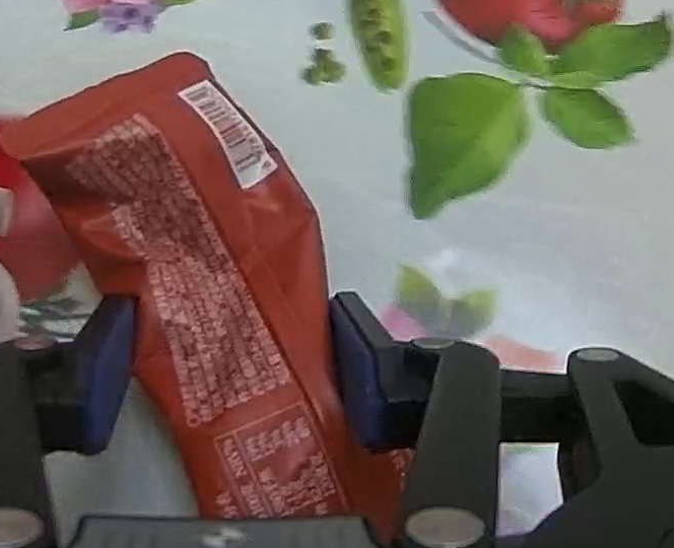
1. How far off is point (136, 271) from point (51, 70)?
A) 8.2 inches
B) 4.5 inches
B
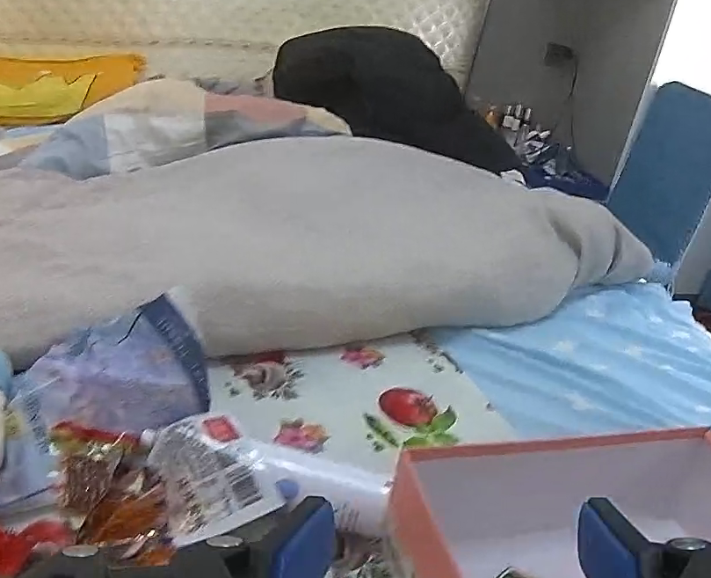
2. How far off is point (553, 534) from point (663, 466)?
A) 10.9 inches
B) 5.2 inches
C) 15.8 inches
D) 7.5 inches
B
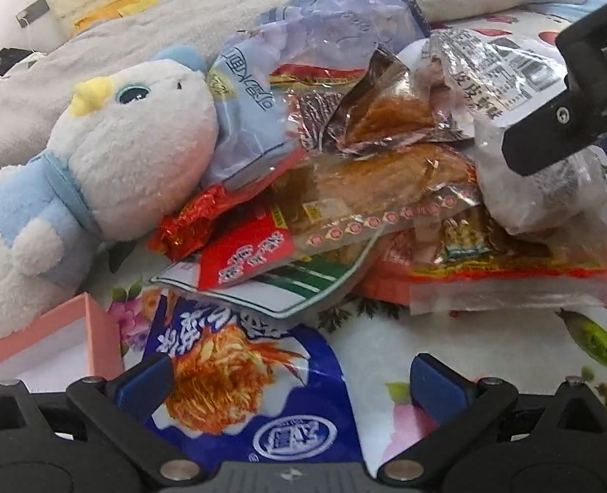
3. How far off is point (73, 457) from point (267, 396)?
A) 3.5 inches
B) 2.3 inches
A
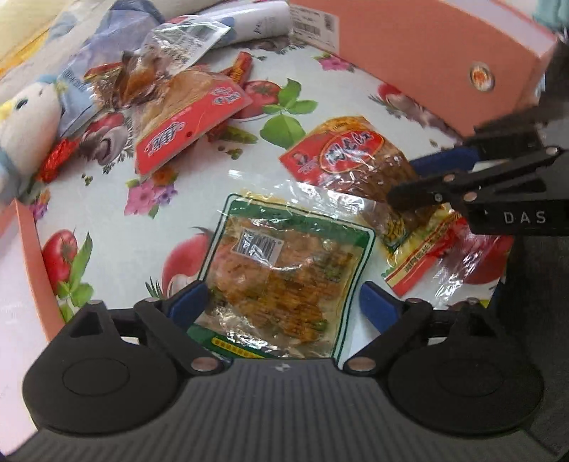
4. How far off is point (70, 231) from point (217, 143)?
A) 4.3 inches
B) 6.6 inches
B
